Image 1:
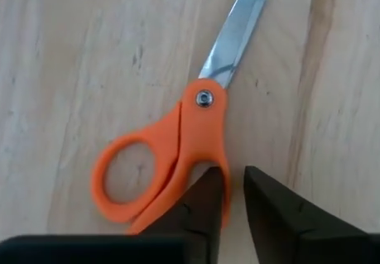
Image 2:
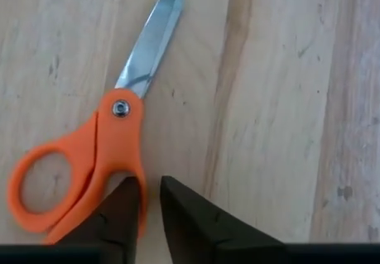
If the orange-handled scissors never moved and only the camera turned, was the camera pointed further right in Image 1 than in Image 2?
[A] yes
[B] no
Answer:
[B]
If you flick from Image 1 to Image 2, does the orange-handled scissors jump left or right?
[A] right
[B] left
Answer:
[B]
